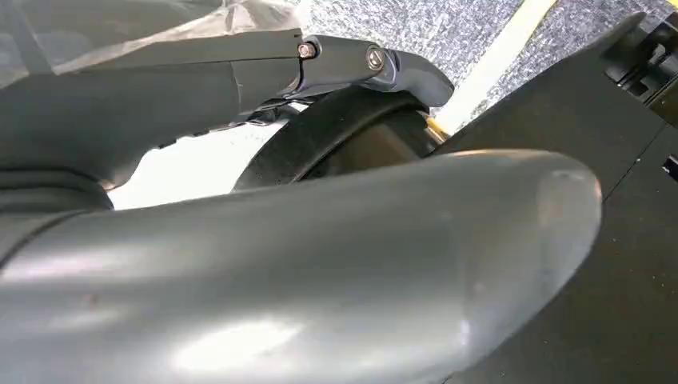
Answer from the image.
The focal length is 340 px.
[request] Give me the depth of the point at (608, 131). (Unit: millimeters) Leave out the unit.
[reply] 127
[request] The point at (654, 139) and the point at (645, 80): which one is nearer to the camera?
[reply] point at (654, 139)
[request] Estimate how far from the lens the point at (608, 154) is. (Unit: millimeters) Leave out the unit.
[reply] 122
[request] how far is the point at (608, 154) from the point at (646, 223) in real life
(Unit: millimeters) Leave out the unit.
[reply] 27
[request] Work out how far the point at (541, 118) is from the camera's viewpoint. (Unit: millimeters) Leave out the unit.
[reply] 127
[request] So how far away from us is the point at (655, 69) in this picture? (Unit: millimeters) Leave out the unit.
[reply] 172
